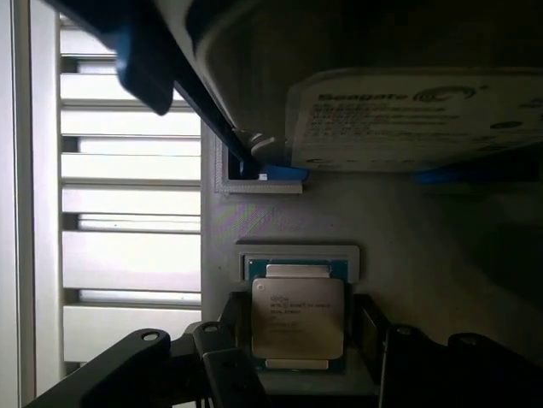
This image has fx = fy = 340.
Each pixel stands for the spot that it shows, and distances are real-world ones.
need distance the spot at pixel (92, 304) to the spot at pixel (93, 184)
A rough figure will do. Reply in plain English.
The distance is about 6 centimetres.
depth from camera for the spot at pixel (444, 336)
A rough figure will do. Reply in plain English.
16 centimetres.
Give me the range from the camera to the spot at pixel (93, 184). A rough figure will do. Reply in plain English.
About 17 centimetres.
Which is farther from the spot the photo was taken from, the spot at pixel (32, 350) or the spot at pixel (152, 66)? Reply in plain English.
The spot at pixel (32, 350), it's more distant.
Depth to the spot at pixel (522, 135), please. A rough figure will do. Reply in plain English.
Maybe 7 centimetres.
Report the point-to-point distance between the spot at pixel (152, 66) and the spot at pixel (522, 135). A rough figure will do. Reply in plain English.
Close to 8 centimetres.
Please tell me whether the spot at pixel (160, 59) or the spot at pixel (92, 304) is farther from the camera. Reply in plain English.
The spot at pixel (92, 304).
